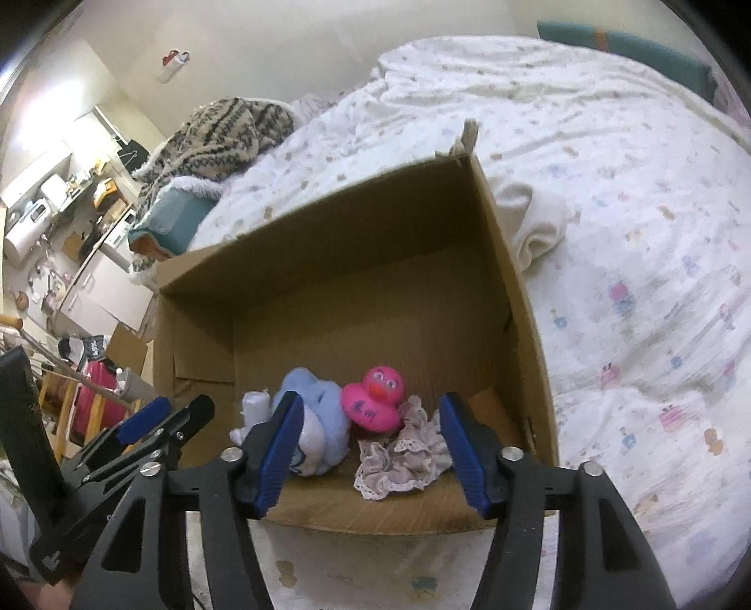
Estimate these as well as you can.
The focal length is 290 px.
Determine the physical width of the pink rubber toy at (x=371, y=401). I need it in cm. 4.1 cm
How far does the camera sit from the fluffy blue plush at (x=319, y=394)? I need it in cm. 20.7 cm
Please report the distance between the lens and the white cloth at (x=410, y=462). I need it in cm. 16.5 cm
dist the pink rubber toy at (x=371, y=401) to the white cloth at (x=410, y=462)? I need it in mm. 48 mm
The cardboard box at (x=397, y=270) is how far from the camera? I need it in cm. 24.1 cm
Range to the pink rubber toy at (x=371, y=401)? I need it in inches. 7.4 in
